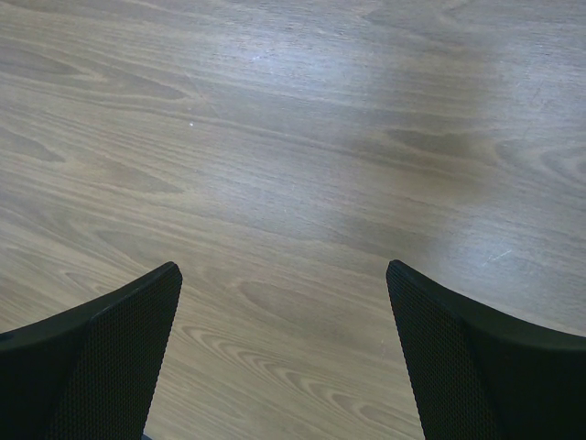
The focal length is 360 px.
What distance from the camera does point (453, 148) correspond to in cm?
19.8

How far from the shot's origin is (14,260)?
417 millimetres

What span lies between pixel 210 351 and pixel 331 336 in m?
0.12

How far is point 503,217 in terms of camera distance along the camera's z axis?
0.656 feet

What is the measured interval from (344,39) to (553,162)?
12.8 cm

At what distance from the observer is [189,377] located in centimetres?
35.4

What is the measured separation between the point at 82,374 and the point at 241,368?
0.26 metres

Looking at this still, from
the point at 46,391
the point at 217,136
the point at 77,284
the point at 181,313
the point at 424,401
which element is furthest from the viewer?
the point at 77,284

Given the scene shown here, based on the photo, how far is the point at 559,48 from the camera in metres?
0.17

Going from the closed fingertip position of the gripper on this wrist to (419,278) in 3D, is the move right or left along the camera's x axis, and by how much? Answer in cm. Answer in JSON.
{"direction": "right", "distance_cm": 4.7}

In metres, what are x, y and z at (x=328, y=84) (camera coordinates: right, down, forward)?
(0.020, -0.082, 0.214)

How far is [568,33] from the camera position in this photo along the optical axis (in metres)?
0.17

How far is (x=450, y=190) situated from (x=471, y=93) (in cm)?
5.3

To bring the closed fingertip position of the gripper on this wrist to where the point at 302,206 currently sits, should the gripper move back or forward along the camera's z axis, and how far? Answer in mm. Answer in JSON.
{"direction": "forward", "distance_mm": 97}

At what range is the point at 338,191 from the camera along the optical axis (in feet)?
0.76

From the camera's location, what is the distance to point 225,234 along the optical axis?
0.28m

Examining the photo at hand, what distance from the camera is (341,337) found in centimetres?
26.8

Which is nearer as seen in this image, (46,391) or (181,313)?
(46,391)

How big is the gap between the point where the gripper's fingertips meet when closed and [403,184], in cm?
10.5

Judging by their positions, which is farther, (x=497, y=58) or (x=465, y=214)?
(x=465, y=214)

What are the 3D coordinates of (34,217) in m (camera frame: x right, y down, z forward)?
(-0.272, -0.005, 0.374)

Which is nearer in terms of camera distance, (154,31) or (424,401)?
(424,401)

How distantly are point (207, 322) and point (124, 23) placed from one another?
0.796ft

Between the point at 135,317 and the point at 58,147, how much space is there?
28.8 centimetres

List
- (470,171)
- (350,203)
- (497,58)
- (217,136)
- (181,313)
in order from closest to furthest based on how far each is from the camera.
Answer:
(497,58)
(470,171)
(350,203)
(217,136)
(181,313)

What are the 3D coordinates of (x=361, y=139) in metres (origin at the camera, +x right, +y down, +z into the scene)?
(0.040, -0.050, 0.217)

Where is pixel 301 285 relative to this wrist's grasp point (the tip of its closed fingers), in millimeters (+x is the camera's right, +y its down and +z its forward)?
(10, 27, 118)
